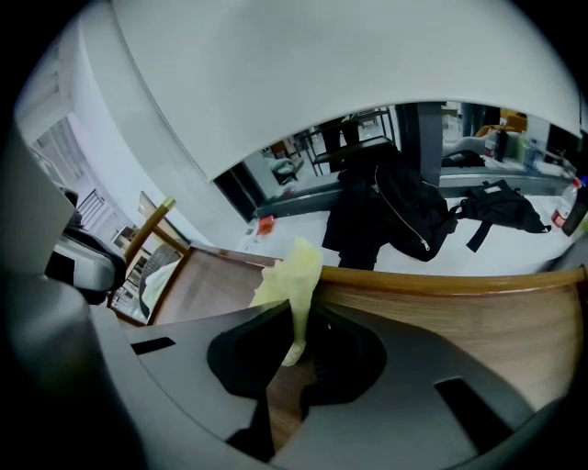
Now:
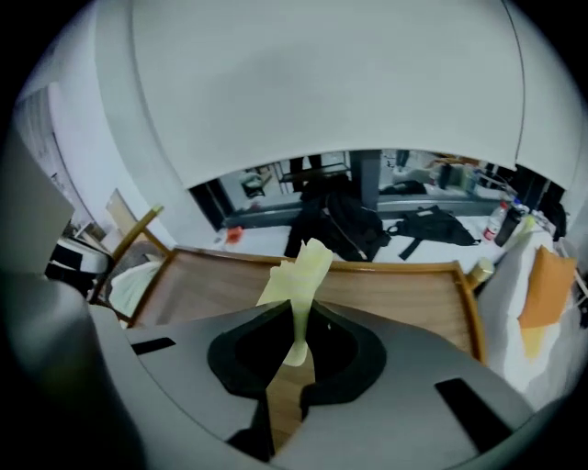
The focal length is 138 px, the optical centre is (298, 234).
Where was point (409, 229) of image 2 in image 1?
[477, 211]
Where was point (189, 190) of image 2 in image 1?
[214, 182]
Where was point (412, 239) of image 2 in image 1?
[480, 223]
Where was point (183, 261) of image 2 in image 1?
[200, 259]
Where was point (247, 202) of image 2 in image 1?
[279, 189]
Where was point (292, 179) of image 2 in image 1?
[327, 159]
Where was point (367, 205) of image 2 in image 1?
[427, 179]
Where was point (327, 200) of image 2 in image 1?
[376, 175]
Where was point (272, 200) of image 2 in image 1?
[306, 184]
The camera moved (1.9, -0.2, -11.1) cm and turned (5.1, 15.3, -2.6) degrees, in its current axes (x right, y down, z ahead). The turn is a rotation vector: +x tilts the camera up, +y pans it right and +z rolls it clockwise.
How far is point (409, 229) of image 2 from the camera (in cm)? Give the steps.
Match in image 1: (477, 211)
Lens distortion: too large to triangulate
Estimated depth: about 52.7 cm
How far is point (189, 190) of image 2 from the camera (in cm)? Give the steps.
Match in image 1: (214, 182)
Lens distortion: too large to triangulate
Estimated depth: about 64.6 cm
